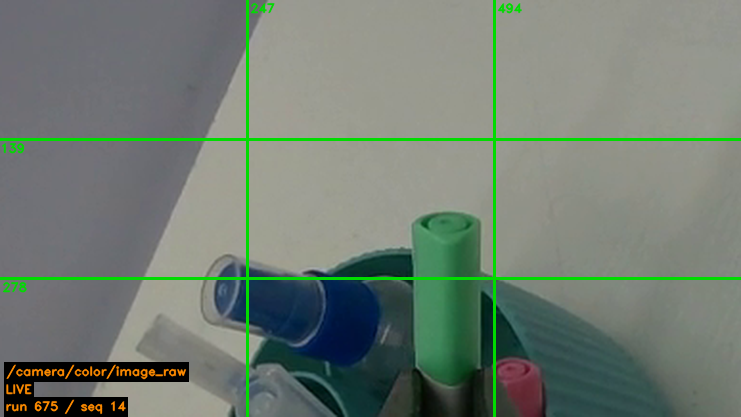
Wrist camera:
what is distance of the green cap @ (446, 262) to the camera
13.3 centimeters
